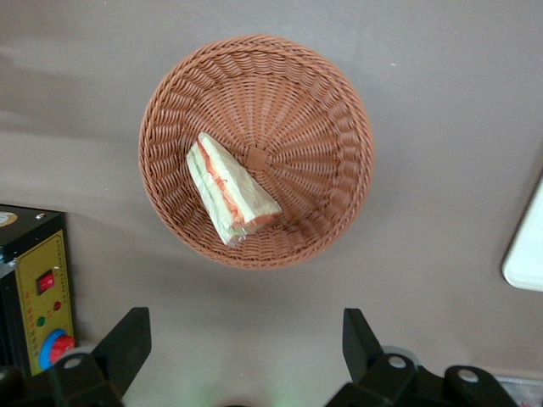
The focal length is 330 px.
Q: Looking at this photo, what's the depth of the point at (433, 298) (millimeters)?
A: 528
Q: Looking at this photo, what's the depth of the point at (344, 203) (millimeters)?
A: 431
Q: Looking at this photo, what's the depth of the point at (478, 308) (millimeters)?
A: 532
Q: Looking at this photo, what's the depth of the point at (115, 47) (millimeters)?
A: 417
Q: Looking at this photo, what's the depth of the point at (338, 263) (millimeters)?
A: 512
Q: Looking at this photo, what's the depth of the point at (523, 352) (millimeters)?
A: 558
